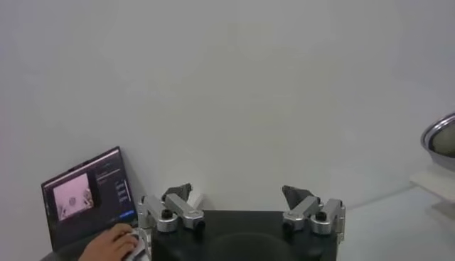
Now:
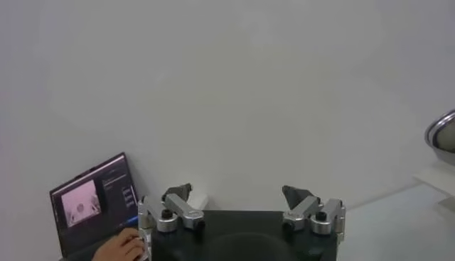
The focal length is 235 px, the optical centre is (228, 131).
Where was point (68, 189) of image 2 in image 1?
[60, 182]
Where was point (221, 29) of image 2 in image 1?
[221, 25]
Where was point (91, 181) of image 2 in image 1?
[84, 175]
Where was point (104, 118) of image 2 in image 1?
[100, 111]
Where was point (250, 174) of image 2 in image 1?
[245, 172]
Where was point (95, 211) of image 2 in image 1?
[87, 205]
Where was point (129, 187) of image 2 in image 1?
[123, 182]
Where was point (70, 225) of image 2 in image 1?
[61, 218]
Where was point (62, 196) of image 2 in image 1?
[54, 189]
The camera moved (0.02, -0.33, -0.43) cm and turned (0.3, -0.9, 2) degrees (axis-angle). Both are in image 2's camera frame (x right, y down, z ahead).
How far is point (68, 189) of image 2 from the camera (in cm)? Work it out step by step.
Same point in image 1: (60, 182)
Lens distortion: small
Corrected for the turn = (60, 182) rotated by (-0.3, 0.9, -2) degrees = (67, 188)
Shift in x = 67 - 68 = -1 px, too small to triangulate
Estimated depth ~ 82.5 cm
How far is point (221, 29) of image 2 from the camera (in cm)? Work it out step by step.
Same point in image 1: (221, 25)
Lens distortion: small
Corrected for the turn = (221, 25) rotated by (-0.3, 0.9, -2) degrees = (221, 27)
Shift in y = 27 - 29 = -2 px, too small to triangulate
Estimated depth ~ 65.4 cm
